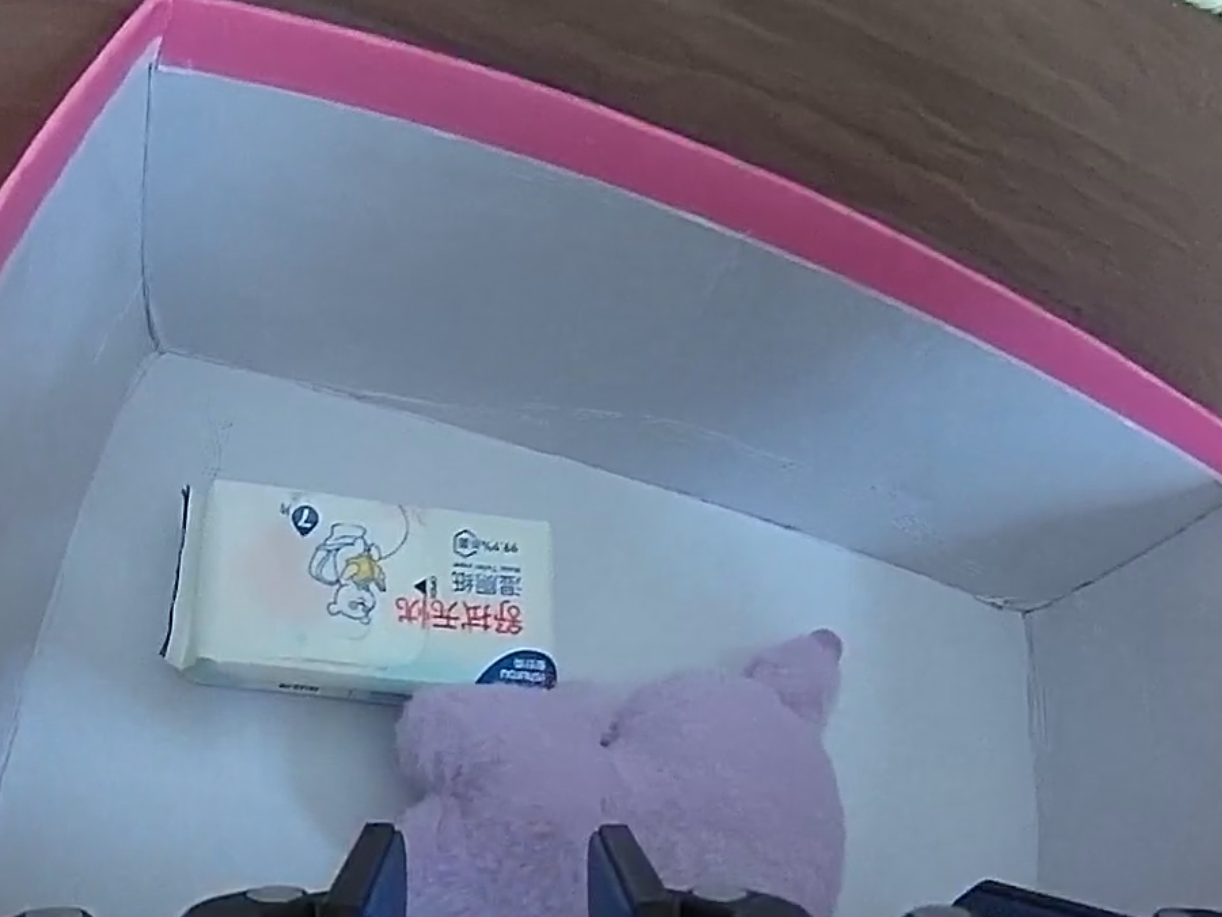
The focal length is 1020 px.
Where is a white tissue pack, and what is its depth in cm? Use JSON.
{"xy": [300, 592], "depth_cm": 20.6}
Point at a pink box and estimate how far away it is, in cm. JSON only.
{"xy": [277, 249], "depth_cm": 20.2}
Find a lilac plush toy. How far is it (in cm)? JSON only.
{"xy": [716, 764], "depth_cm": 19.9}
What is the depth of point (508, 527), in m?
0.23
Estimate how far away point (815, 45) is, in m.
0.16
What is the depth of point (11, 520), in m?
0.17
